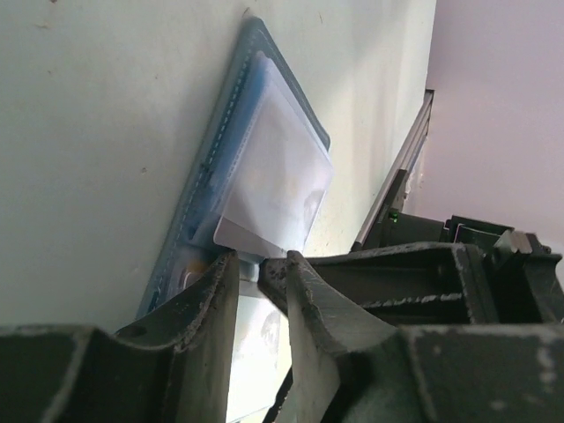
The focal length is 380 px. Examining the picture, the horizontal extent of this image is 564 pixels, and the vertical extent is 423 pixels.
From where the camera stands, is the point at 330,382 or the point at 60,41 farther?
the point at 60,41

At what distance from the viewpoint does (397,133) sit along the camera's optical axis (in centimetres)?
44.6

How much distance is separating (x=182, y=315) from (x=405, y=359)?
5.8cm

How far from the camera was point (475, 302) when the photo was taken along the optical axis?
139 millimetres

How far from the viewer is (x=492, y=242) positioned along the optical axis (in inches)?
14.35

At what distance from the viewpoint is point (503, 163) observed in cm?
65.5

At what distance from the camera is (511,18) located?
20.64 inches

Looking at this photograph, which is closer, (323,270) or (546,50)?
(323,270)

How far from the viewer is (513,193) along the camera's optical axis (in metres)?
0.680

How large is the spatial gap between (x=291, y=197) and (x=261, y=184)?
1.18 inches

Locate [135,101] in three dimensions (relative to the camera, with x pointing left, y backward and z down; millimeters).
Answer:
(39, -99, -29)

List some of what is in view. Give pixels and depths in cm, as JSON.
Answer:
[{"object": "card holder", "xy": [227, 132], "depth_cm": 12.4}, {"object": "pale credit card", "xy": [276, 176], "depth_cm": 15.3}]

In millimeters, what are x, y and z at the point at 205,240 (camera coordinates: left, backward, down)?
(26, -129, 10)

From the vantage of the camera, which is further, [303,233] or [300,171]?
[303,233]

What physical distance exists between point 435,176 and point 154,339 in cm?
73.7

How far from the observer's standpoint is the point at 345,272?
6.42 inches

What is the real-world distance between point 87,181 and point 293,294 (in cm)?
6.2

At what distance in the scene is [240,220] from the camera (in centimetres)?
13.8
